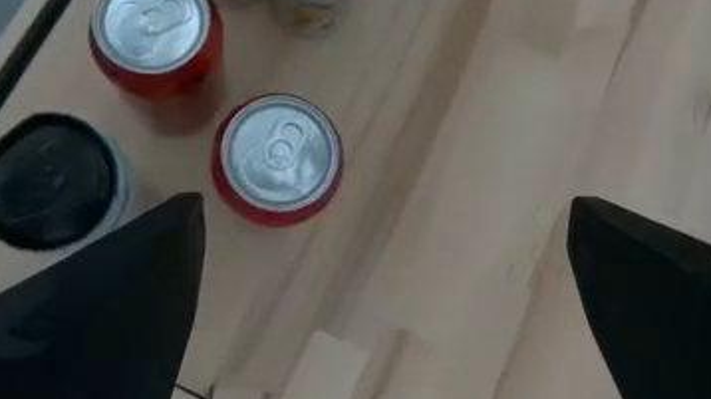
Is the gripper to the left or right of the red canned beverage at (277, 141) in the image? Format: JSON
=> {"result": "right"}
In the direction the gripper is pointing, would moving 30 cm leave the fingertips short of the red canned beverage at (277, 141)? Format: JSON
=> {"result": false}
